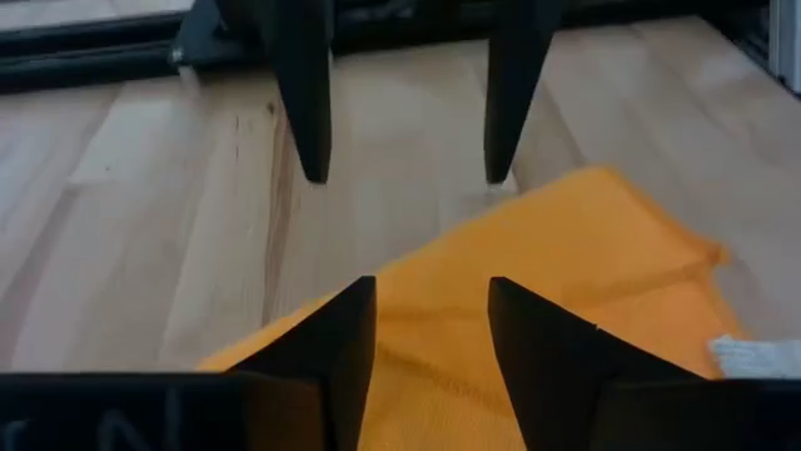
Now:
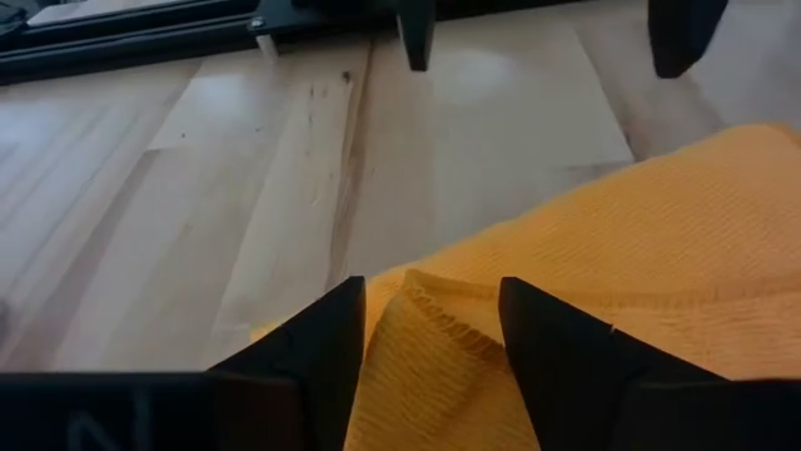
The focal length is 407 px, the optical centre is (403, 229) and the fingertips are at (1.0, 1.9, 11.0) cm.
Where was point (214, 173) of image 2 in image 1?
[144, 208]
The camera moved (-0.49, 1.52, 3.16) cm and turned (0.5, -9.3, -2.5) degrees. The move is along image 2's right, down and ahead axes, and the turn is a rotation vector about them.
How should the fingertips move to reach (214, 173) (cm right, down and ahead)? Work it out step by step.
In image 1: (144, 208)
Lens distortion: small
Corrected for the turn = (144, 208) rotated by (-0.5, 9.3, 2.5) degrees = (230, 204)
Disparity in y = 204 - 173 = 31 px
Pixels from centre = 204 - 229 = -25 px
Depth = (focal length · move down - pixels from centre · move ahead) / disparity = (407 · 1.52 - (-25) · 3.16) / 31 = (618.64 - (-79)) / 31 = 697.64 / 31 = 22.5 cm
Right of the camera = (x - centre x) · depth / focal length = (214 - 403) · 22.5 / 407 = -10.4 cm
Down from the camera = (y - centre y) · depth / focal length = (173 - 229) · 22.5 / 407 = -3.1 cm
From the fingertips = (right, down, depth) - fingertips = (-10.4, -3.1, 22.5) - (1.0, 1.9, 11.0) = (-11.4, -5.0, 11.5) cm
If I closed now, would that point be between the fingertips? no
